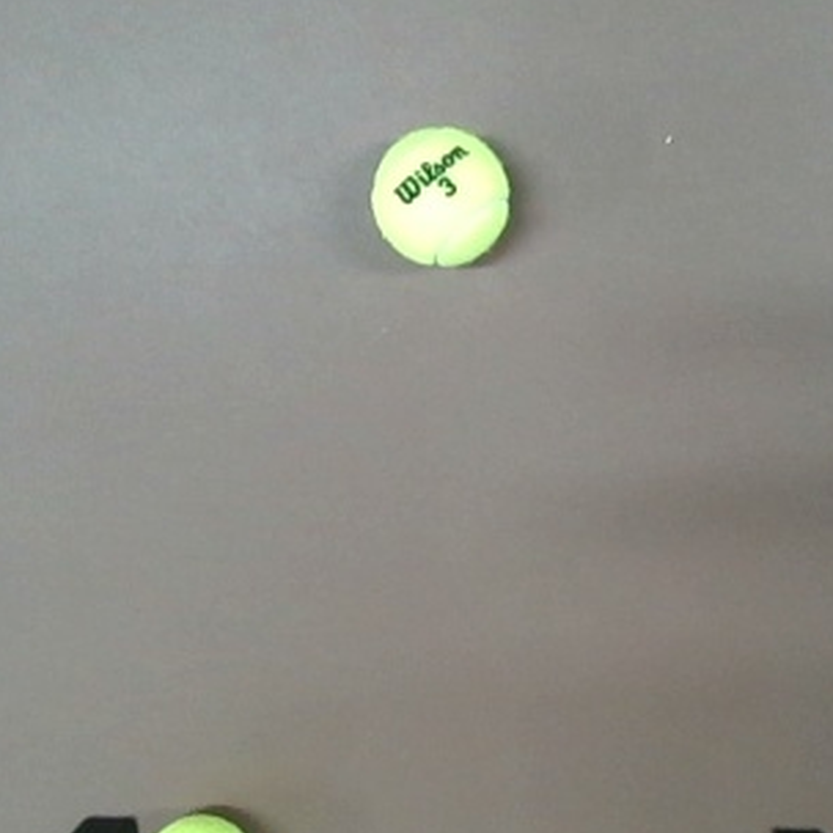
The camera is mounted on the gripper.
the tennis ball at (438, 182) measured width (mm): 66
distance from camera to the tennis ball at (438, 182) (mm): 512
